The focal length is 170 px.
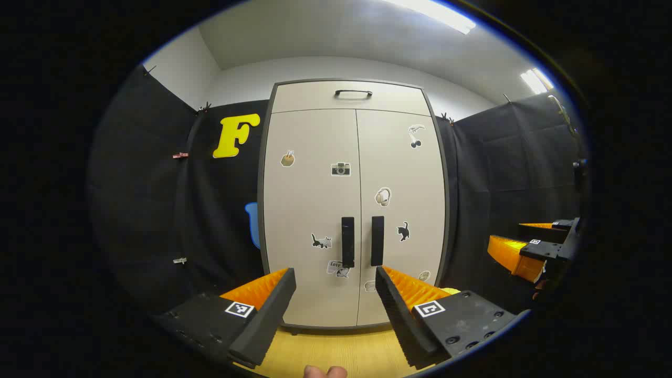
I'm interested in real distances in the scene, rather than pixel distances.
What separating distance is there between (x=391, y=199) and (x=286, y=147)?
32.3cm

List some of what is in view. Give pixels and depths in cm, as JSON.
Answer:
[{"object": "beige double-door shoe cabinet", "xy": [356, 173], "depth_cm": 42.8}, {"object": "black handle", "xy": [354, 91], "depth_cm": 45.0}]

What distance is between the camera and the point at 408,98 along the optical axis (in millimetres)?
448

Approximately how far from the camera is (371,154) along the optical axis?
0.43 metres

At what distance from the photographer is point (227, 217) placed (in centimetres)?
78.0

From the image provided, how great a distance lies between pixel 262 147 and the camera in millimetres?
428

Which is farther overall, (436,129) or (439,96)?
(439,96)

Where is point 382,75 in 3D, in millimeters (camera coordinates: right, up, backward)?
(378, 1035, -988)

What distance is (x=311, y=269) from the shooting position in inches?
16.25

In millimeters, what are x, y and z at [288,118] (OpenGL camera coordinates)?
(-135, 244, -439)

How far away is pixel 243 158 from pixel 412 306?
3.181 feet

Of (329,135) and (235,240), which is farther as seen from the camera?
(235,240)

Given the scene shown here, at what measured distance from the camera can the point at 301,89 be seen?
17.80 inches

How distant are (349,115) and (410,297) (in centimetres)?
48.9

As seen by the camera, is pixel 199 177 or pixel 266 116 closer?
pixel 266 116

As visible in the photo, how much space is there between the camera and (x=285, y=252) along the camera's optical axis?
413mm

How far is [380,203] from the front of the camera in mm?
422

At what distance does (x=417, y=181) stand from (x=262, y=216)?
43.3 cm
